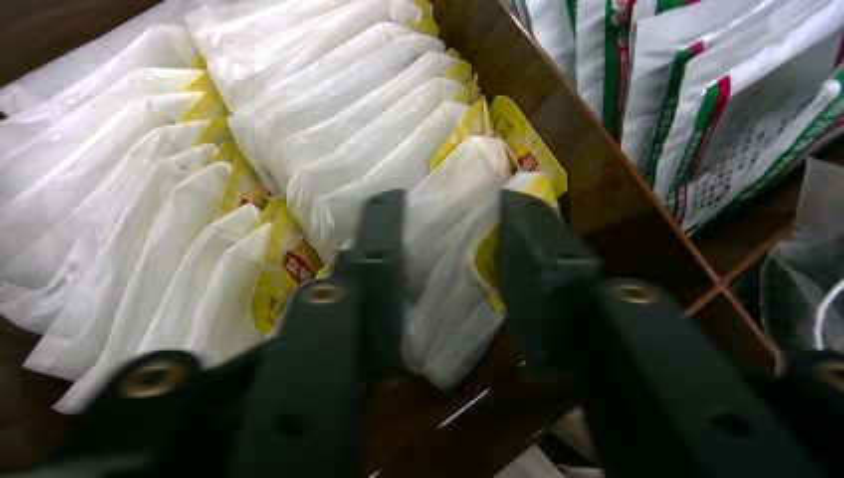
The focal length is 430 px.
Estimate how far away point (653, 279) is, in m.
0.10
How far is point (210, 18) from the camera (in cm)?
10.2
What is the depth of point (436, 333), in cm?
10.8
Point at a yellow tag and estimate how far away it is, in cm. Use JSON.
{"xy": [514, 130], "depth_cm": 11.7}
